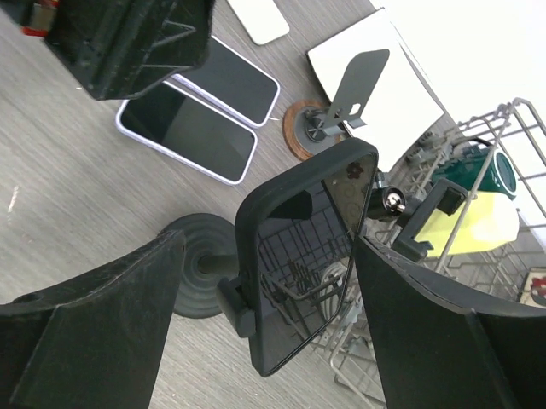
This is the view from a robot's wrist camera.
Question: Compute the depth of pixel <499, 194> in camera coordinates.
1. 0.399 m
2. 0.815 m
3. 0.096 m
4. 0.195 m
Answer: 1

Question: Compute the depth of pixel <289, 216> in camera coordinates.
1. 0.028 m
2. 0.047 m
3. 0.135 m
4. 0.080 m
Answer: 3

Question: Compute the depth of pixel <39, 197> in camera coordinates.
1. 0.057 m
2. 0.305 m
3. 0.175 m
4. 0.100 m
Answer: 2

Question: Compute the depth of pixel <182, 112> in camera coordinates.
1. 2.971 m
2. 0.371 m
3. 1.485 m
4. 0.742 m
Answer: 2

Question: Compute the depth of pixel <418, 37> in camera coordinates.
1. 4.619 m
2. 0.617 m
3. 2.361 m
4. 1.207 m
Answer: 2

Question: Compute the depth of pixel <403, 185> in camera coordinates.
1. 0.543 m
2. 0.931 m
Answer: 1

